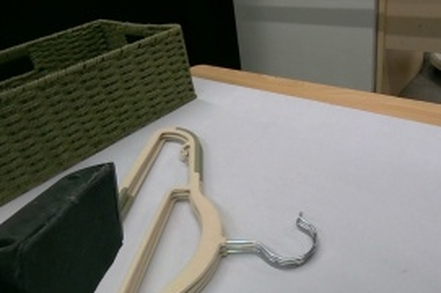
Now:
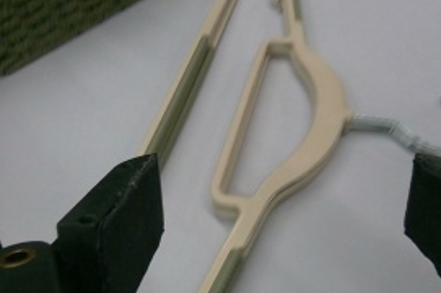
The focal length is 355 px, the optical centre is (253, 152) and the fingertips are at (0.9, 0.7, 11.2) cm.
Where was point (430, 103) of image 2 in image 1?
[289, 227]
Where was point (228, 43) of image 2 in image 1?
[145, 192]
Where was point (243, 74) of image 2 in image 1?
[152, 215]
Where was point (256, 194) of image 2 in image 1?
out of view
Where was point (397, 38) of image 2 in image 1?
[269, 180]
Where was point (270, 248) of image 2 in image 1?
out of view
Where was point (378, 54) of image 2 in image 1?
[254, 193]
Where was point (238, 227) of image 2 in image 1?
out of view
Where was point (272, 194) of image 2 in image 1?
out of view
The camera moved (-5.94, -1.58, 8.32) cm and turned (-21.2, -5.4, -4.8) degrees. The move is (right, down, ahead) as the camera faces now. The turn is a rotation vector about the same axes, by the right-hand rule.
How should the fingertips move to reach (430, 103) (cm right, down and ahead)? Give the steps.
Same point in image 1: (289, 227)
Lens distortion: small
Without the rotation = (289, 227) rotated by (21.2, 5.4, 4.8) degrees = (322, 98)
Parallax in x = 322 - 430 = -108 px
Pixels from centre = 322 - 253 = 69 px
Depth = (focal length * move right - pixels from centre * move ahead) / parallax = (355 * (-5.94) - 69 * 8.32) / (-108) = (-2108.7 - 574.08) / (-108) = -2682.78 / (-108) = 24.8 cm
Right of the camera: about 12.5 cm
Down from the camera: about -3.5 cm
From the fingertips = (right, down, depth) - fingertips = (12.5, -3.5, 24.8) - (0.9, 0.7, 11.2) = (11.6, -4.2, 13.6) cm
Would closing now pinch that exact spot? no
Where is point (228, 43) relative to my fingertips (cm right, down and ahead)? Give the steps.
Same point in image 1: (145, 192)
Lens distortion: small
Without the rotation = (145, 192) rotated by (21.2, 5.4, 4.8) degrees = (181, 51)
Parallax in x = 181 - 228 = -47 px
Pixels from centre = 181 - 253 = -72 px
Depth = (focal length * move right - pixels from centre * move ahead) / parallax = (355 * (-5.94) - (-72) * 8.32) / (-47) = (-2108.7 - (-599.04)) / (-47) = -1509.66 / (-47) = 32.1 cm
Right of the camera = (x - centre x) * depth / focal length = (228 - 253) * 32.1 / 355 = -2.3 cm
Down from the camera = (y - centre y) * depth / focal length = (43 - 152) * 32.1 / 355 = -9.9 cm
From the fingertips = (right, down, depth) - fingertips = (-2.3, -9.9, 32.1) - (0.9, 0.7, 11.2) = (-3.2, -10.6, 20.9) cm
Would closing now pinch that exact spot? no
